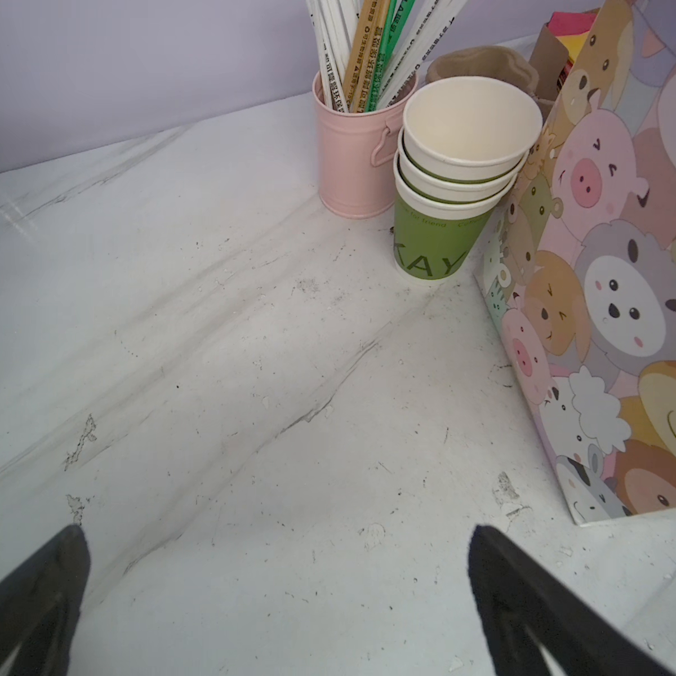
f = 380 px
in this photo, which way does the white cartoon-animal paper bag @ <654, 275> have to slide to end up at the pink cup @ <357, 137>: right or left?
left
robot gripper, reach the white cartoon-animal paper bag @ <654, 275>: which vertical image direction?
up
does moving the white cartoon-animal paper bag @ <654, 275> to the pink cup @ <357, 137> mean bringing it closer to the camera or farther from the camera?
farther
